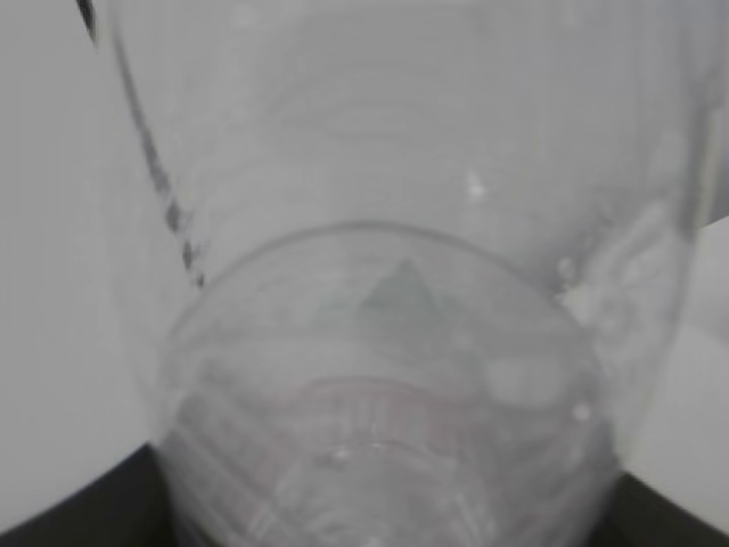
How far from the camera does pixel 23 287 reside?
0.314 m

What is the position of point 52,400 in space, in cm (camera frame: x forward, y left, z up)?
(33.0, 18.2, -8.5)

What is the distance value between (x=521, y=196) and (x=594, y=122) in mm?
91

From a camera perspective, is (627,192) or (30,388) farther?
(627,192)

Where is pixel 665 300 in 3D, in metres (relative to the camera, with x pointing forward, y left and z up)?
(0.421, -0.224, -0.034)

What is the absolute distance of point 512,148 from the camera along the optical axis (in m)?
0.434

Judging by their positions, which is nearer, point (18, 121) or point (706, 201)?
point (18, 121)

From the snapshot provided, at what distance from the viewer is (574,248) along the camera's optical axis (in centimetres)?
46.9

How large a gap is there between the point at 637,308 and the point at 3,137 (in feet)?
1.400

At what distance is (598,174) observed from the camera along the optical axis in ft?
1.553

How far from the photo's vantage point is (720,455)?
0.953 feet

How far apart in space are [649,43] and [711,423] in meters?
0.311

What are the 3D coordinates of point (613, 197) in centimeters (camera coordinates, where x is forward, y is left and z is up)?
(48.4, -21.4, 4.9)

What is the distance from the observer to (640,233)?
498 mm

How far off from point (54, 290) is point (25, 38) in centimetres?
14.2

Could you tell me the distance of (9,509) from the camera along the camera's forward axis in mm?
333

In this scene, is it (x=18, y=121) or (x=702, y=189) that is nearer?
(x=18, y=121)

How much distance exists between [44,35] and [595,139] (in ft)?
1.308

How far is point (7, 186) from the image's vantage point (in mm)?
312

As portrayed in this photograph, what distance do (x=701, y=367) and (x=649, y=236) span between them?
177 millimetres

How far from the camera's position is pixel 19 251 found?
31.4 centimetres
